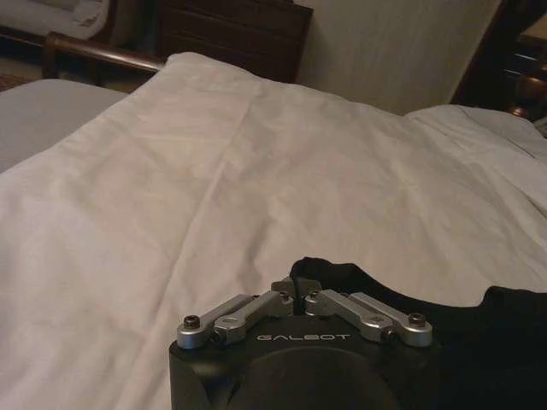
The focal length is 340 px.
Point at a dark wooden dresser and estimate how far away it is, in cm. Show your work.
Position in the image: (257, 36)
Edges: (158, 14), (303, 45)
Span in pixels = √((303 − 158)² + (45 − 14)²) = 148 px
True span ≈ 111.8 cm
Depth = focal length × true span / span in pixels = 340 × 111.8 / 148 = 256.8 cm
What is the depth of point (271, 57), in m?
2.644
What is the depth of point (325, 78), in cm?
320.8
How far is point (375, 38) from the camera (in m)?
3.017
